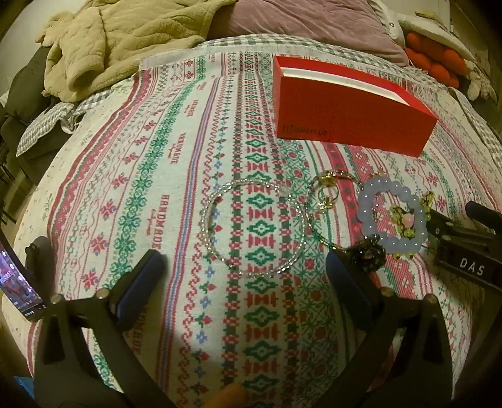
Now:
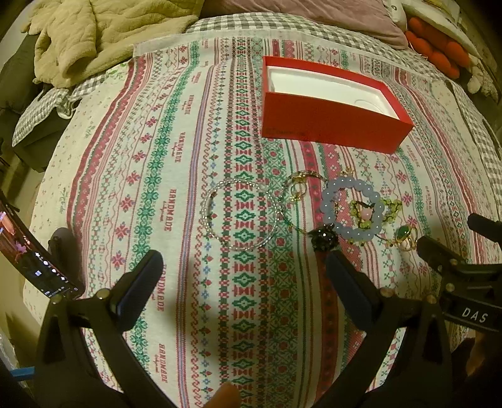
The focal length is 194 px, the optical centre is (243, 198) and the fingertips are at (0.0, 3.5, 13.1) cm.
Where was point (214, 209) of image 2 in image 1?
[218, 219]
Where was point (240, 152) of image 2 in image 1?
[252, 150]
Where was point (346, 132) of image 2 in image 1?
[372, 130]
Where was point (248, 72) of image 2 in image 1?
[257, 81]
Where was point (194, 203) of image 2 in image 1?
[191, 213]
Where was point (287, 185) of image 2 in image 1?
[313, 190]
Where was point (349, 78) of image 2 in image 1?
[364, 80]
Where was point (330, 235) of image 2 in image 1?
[376, 251]
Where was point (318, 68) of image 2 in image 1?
[332, 70]
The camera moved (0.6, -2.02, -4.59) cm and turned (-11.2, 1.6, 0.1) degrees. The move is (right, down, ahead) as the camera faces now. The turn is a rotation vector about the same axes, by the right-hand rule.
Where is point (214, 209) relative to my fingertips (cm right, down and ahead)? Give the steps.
Match in image 1: (218, 219)
Lens distortion: small
Without the rotation = (218, 219) rotated by (11.2, -1.6, -0.1) degrees = (213, 181)
Disparity in y = 181 - 209 = -28 px
Pixels from centre = 181 - 198 = -17 px
Depth = (focal length * move down - pixels from centre * move ahead) / disparity = (194 * (-2.02) - (-17) * (-4.59)) / (-28) = (-391.88 - 78.03) / (-28) = -469.91 / (-28) = 16.8 cm
Right of the camera = (x - centre x) * depth / focal length = (214 - 243) * 16.8 / 194 = -2.5 cm
Down from the camera = (y - centre y) * depth / focal length = (209 - 198) * 16.8 / 194 = 1.0 cm
Offset = (right, down, depth) - fingertips = (-2.5, 1.0, 16.8) - (0.0, 3.5, 13.1) = (-2.5, -2.5, 3.7) cm
Between the fingers? no
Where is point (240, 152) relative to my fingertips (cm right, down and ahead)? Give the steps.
Match in image 1: (252, 150)
Lens distortion: small
Without the rotation = (252, 150) rotated by (11.2, -1.6, -0.1) degrees = (247, 107)
Disparity in y = 107 - 152 = -45 px
Pixels from centre = 107 - 198 = -91 px
Depth = (focal length * move down - pixels from centre * move ahead) / disparity = (194 * (-2.02) - (-91) * (-4.59)) / (-45) = (-391.88 - 417.69) / (-45) = -809.57 / (-45) = 18.0 cm
Right of the camera = (x - centre x) * depth / focal length = (240 - 243) * 18.0 / 194 = -0.3 cm
Down from the camera = (y - centre y) * depth / focal length = (152 - 198) * 18.0 / 194 = -4.3 cm
Offset = (right, down, depth) - fingertips = (-0.3, -4.3, 18.0) - (0.0, 3.5, 13.1) = (-0.3, -7.8, 4.9) cm
Between the fingers? no
